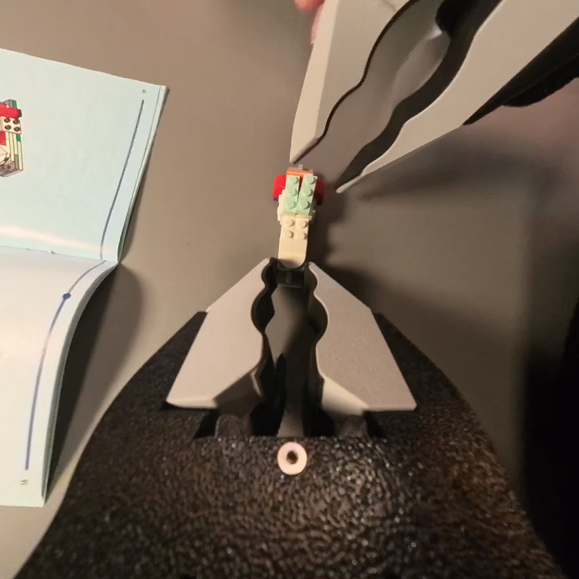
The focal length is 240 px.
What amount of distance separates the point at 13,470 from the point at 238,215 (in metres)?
0.16

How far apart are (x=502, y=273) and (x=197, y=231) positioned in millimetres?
217

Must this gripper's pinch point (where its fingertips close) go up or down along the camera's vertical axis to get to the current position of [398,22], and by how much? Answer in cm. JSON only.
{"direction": "up", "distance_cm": 21.9}

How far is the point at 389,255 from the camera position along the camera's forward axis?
0.17 metres

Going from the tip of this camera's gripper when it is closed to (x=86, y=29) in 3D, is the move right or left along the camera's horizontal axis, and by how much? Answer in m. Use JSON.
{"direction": "left", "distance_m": 0.139}

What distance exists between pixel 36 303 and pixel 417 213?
0.749 ft

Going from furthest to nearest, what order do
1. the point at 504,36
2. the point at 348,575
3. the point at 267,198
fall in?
the point at 267,198 > the point at 504,36 > the point at 348,575

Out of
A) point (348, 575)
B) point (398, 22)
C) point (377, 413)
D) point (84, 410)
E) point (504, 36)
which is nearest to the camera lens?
point (348, 575)

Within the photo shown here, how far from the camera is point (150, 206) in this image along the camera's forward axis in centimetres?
14.9

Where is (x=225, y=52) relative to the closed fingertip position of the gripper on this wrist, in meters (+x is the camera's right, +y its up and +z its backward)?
(-0.048, 0.161, -0.028)

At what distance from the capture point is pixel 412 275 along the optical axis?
16.7 centimetres

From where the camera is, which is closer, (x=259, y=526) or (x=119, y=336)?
(x=259, y=526)

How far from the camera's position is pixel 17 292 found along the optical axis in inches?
4.37

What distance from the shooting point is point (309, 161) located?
0.17 metres

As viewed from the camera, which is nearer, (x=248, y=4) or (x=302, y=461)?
(x=302, y=461)

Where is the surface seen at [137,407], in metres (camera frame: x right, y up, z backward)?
(-0.039, -0.030, -0.062)

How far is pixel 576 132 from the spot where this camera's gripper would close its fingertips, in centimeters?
29.7

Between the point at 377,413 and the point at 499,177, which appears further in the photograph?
the point at 499,177

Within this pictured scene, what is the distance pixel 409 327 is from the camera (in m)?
0.16

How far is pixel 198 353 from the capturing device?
0.08 meters

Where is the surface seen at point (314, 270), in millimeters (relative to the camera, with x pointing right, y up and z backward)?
(13, 10, -122)

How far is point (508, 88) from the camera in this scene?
3.77 inches

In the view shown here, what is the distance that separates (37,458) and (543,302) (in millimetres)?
316

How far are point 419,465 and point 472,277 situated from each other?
16.9 centimetres

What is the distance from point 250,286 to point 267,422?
0.261 ft

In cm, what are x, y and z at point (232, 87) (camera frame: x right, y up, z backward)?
(-4.1, 14.5, -17.5)

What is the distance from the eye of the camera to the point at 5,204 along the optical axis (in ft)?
0.44
